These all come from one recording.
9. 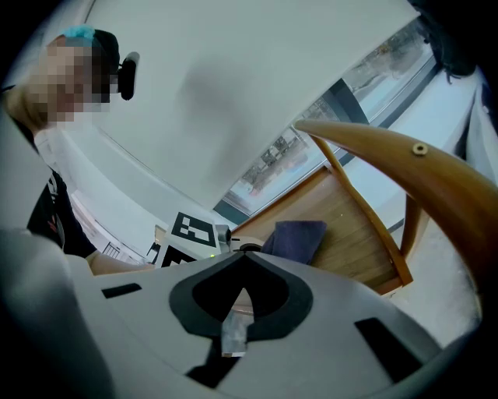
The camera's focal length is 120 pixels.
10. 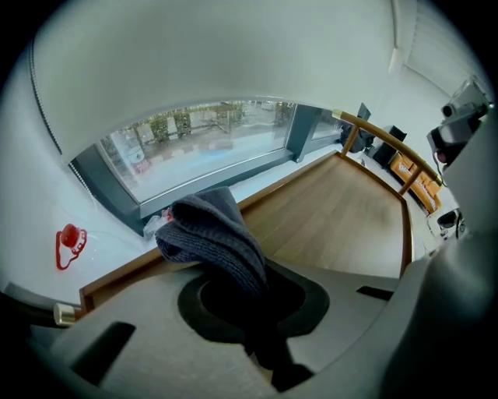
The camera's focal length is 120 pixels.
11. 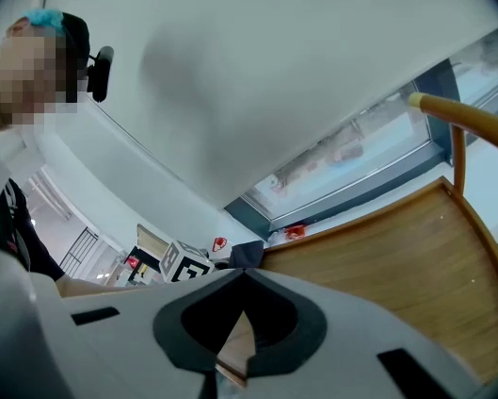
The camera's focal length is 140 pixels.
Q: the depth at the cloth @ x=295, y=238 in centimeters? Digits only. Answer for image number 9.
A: 17.0
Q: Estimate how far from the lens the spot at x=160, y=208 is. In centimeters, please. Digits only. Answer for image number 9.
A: 58.7
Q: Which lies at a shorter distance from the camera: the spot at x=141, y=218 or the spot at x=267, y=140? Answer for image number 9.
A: spot at x=267, y=140
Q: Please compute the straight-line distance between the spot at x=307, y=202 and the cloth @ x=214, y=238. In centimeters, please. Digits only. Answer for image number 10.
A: 16.3
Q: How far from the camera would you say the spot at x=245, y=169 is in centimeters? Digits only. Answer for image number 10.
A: 57.2
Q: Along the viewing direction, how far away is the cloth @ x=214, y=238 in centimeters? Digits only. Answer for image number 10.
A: 7.4
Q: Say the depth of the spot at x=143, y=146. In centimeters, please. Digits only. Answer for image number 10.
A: 34.2
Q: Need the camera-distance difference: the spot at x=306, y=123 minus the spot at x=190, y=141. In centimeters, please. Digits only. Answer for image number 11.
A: -12.7
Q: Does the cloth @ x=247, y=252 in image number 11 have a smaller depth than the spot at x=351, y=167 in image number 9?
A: Yes.
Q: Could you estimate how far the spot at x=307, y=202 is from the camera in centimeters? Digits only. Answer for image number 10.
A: 18.4
